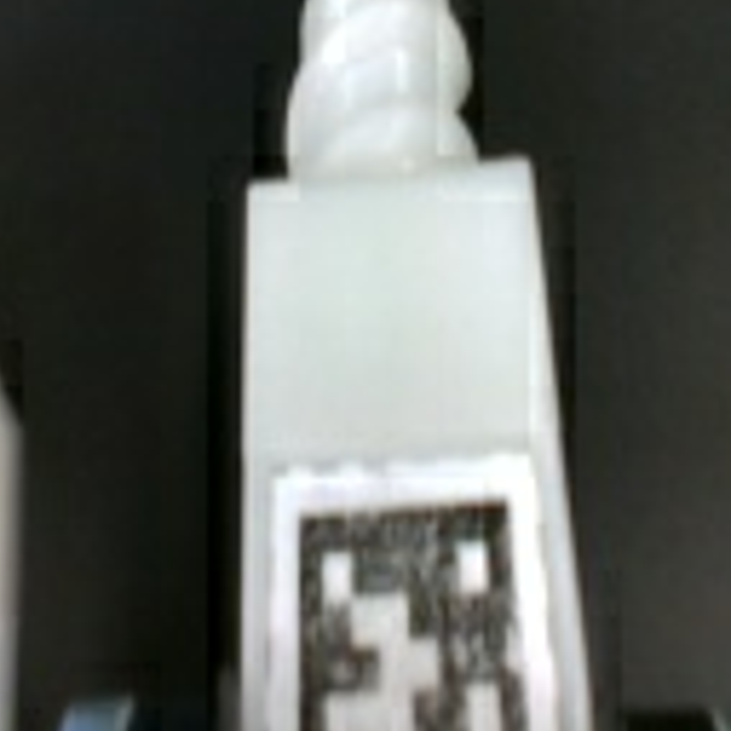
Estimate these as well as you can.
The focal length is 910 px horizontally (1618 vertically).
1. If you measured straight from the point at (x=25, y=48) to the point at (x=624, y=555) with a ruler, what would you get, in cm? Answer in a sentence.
Taking depth into account, the point at (x=25, y=48) and the point at (x=624, y=555) are 10.4 cm apart.
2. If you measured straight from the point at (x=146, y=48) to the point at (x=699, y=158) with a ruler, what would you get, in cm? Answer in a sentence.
Taking depth into account, the point at (x=146, y=48) and the point at (x=699, y=158) are 8.8 cm apart.
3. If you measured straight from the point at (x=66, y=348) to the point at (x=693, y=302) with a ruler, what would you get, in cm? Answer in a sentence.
Taking depth into account, the point at (x=66, y=348) and the point at (x=693, y=302) are 9.0 cm apart.
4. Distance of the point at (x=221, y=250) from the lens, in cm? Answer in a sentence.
The point at (x=221, y=250) appears at a camera distance of 13.6 cm.
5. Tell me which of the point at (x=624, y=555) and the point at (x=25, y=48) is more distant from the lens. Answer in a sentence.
Out of the point at (x=624, y=555) and the point at (x=25, y=48), the one further from the camera is the point at (x=25, y=48).
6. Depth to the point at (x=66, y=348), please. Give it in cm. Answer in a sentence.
Looking through the camera, the point at (x=66, y=348) is about 13.2 cm away.
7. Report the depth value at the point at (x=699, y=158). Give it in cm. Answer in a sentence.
From where the picture was taken, the point at (x=699, y=158) is about 13.7 cm away.
